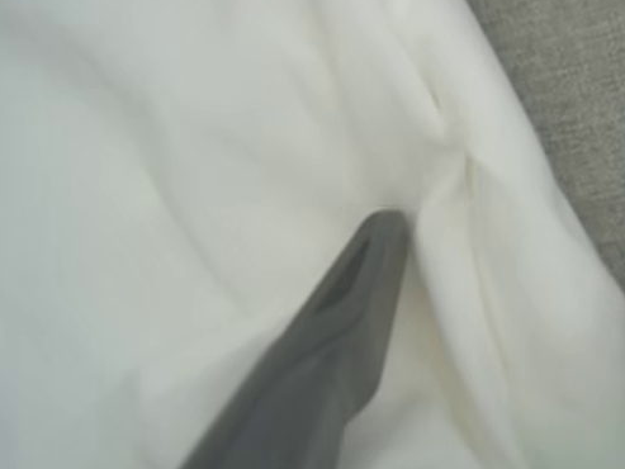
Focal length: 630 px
1. Work out how far the spot at pixel (192, 20) is from the camera's viewpoint.
13.4 cm.
2. Does the gap between the lens and the spot at pixel (318, 162) exceed 20 cm?
No.
3. Please report the distance between the lens and the spot at pixel (616, 194).
9.1 cm.
4. Estimate how far from the lens the spot at pixel (289, 119) is.
12.5 cm.
5. How far away from the viewer does the spot at pixel (418, 12) sit?
10.4 cm.
6. From where this photo was taken, how far away is the spot at pixel (274, 422)?
7.5 cm.
7. For this image, determine the depth of the spot at pixel (199, 152).
13.6 cm.
